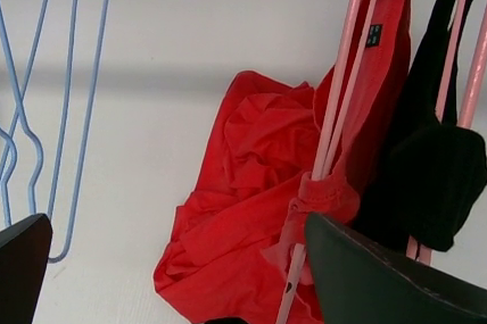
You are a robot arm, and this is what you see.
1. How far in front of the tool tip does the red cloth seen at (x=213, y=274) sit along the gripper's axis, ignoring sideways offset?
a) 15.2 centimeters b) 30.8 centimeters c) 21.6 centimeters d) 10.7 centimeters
a)
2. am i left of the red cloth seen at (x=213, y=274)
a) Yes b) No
a)
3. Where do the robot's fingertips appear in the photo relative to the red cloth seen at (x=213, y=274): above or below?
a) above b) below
a)
